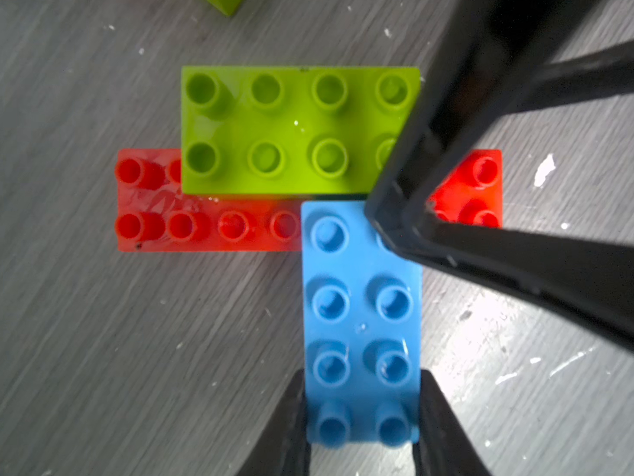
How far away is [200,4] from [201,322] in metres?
0.12

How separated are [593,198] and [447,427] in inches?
4.10

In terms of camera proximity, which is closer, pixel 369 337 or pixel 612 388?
pixel 369 337

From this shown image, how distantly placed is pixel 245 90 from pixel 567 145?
12.1cm

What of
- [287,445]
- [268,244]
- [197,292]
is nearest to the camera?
[287,445]

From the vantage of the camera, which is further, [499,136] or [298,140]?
[499,136]

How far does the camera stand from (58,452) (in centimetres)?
13.0

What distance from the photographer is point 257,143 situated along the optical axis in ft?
0.25

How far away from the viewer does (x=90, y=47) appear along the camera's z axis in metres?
0.12

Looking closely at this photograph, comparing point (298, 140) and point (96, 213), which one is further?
point (96, 213)

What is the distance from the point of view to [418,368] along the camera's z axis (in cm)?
7.7

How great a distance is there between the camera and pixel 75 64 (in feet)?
0.41

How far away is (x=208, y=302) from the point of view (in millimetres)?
121

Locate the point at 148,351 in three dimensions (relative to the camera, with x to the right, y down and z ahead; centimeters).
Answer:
(-6.4, 4.0, 12.4)

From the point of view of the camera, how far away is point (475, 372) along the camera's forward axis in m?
0.11

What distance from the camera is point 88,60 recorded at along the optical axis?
0.404 ft

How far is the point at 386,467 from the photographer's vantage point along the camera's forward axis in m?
0.12

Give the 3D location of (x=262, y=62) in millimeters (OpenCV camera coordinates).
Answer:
(-21, -65, 115)

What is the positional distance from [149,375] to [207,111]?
0.327 feet

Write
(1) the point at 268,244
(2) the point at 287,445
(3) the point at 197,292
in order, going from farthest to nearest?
(3) the point at 197,292, (1) the point at 268,244, (2) the point at 287,445

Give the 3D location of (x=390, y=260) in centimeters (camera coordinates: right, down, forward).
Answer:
(2.0, 0.6, 7.6)

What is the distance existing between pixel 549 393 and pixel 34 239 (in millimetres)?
209
